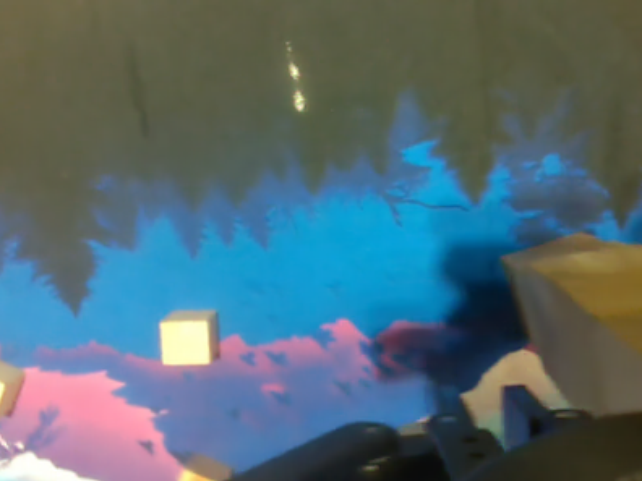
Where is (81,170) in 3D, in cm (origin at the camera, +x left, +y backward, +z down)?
(15.9, -49.9, -4.7)

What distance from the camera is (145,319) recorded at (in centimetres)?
50.9

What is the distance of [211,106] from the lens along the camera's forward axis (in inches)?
19.26

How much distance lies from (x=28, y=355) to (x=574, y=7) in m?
0.434

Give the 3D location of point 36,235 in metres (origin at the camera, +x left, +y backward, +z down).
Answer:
(0.191, -0.506, -0.003)

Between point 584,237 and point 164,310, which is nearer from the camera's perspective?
point 584,237

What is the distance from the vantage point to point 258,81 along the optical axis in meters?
0.486

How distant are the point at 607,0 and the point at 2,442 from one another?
506 millimetres

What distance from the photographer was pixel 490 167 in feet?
1.591

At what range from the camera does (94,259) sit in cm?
50.6

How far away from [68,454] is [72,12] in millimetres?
300

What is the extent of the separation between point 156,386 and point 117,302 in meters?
0.064

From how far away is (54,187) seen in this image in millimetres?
501

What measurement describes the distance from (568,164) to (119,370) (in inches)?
13.22

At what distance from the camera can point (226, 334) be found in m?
0.508

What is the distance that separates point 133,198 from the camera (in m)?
0.499

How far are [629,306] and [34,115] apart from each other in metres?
0.395

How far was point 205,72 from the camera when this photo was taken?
487mm

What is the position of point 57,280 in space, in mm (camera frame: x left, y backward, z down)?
(178, -509, 27)

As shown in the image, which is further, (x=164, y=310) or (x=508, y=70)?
(x=164, y=310)
